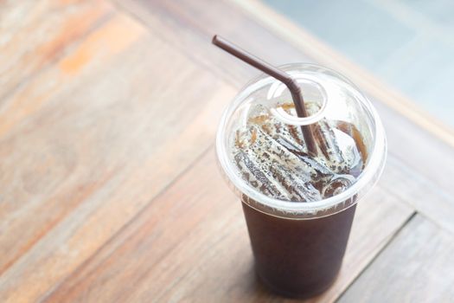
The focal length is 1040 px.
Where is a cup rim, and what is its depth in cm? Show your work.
Location: (315, 205)
Endpoints: (216, 139), (382, 164)
Size in pixels = sqrt((382 - 216)^2 + (164 - 139)^2) = 168 px
Real size: about 10.0 cm
Distance = focal length * real size / size in pixels = 1040 * 10.0 / 168 = 61.9 cm
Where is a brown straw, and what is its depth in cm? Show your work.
Location: (278, 77)
Endpoints: (216, 35), (316, 155)
Size in pixels = sqrt((316 - 216)^2 + (155 - 35)^2) = 156 px
Real size: about 9.1 cm
Distance = focal length * real size / size in pixels = 1040 * 9.1 / 156 = 60.7 cm
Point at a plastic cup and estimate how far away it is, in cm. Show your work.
Location: (303, 224)
Endpoints: (292, 295), (313, 65)
Size in pixels = sqrt((313 - 292)^2 + (295 - 65)^2) = 231 px
Real size: about 14.5 cm
Distance = focal length * real size / size in pixels = 1040 * 14.5 / 231 = 65.3 cm
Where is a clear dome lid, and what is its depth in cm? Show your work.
Location: (284, 148)
Endpoints: (216, 146), (384, 143)
Size in pixels = sqrt((384 - 216)^2 + (146 - 143)^2) = 168 px
Real size: about 10.2 cm
Distance = focal length * real size / size in pixels = 1040 * 10.2 / 168 = 63.1 cm
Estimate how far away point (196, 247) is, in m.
0.748
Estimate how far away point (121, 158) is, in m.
0.791
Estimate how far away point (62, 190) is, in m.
0.782
